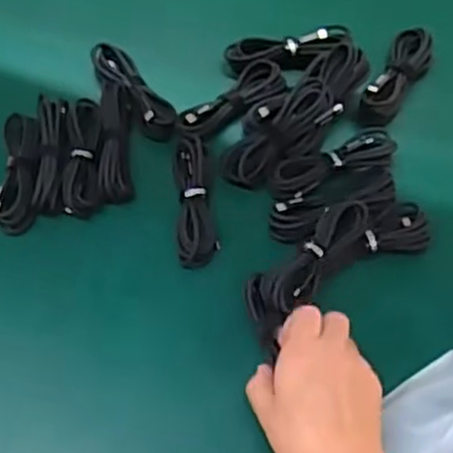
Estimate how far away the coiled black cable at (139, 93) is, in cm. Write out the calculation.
Edges: (94, 46), (171, 135)
Actual size ≈ 10.7 cm
Size in pixels = √((171 − 94)² + (135 − 46)²) = 118 px
Focal length ≈ 700 px
Depth = focal length × actual size ÷ size in pixels = 700 × 10.7 ÷ 118 = 63.5 cm
